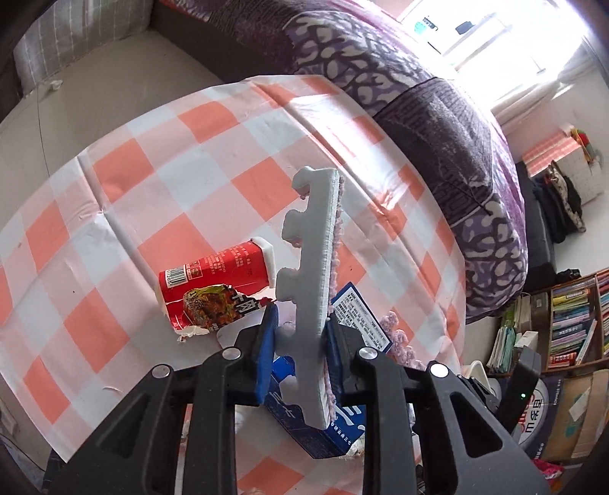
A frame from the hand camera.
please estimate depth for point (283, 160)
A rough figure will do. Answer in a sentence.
The scene depth at point (283, 160) is 25 cm.
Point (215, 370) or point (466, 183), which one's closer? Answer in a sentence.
Between point (215, 370) and point (466, 183), the nearer to the camera turns out to be point (215, 370).
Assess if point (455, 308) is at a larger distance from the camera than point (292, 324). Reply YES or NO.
YES.
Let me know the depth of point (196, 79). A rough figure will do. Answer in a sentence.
From the lens, point (196, 79) is about 53 cm away.
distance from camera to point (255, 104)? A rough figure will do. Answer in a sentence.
The scene depth at point (255, 104) is 25 cm.
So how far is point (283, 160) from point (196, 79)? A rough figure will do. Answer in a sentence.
The distance separating point (283, 160) and point (196, 79) is roughly 61 cm.
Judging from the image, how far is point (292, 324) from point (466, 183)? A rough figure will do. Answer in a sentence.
The actual distance between point (292, 324) and point (466, 183) is close to 43 cm.
